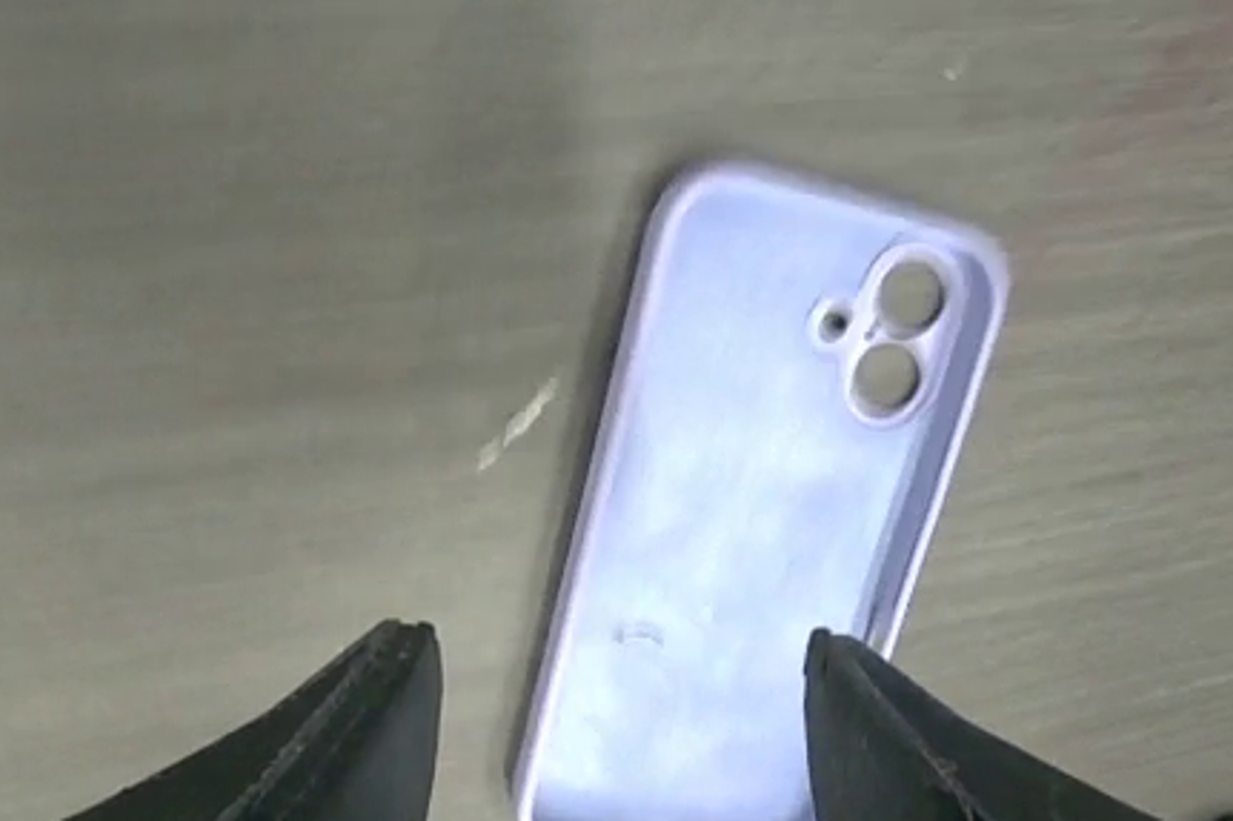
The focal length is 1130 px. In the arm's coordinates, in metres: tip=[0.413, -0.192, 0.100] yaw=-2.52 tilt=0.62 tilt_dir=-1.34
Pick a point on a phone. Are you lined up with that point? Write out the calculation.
Phone: pixel (808, 330)
Where the gripper would land if lowered straight down: (512, 475)
Offset right in the picture ≈ 0.061 m
Offset up in the picture ≈ 0.027 m
Picture right, in the arm's axes = (cos(yaw), sin(yaw)) = (cos(-2.52), sin(-2.52)) = (-0.813, -0.582)
Picture up, in the arm's axes = (-sin(yaw), cos(yaw)) = (0.582, -0.813)
Move = offset right × picture right + offset up × picture up = 0.061 × (-0.813, -0.582) + 0.027 × (0.582, -0.813) = (-0.034, -0.057) m
Target = tip + move = (0.413, -0.192) + (-0.034, -0.057) = (0.379, -0.249) m
Distance to move = √((-0.034)² + (-0.057)²) = 0.066 m
Lined up (within 0.02 m)? 0.066 ≥ 0.02, so no
